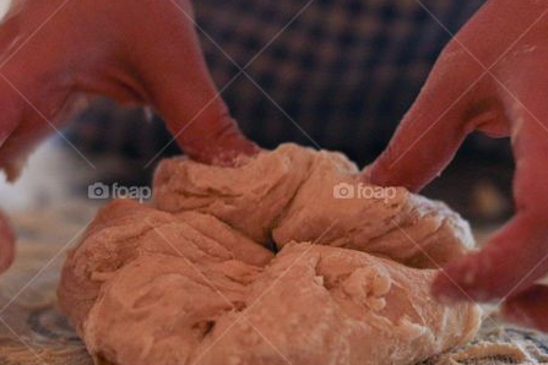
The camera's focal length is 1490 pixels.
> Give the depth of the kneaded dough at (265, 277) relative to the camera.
0.571 meters
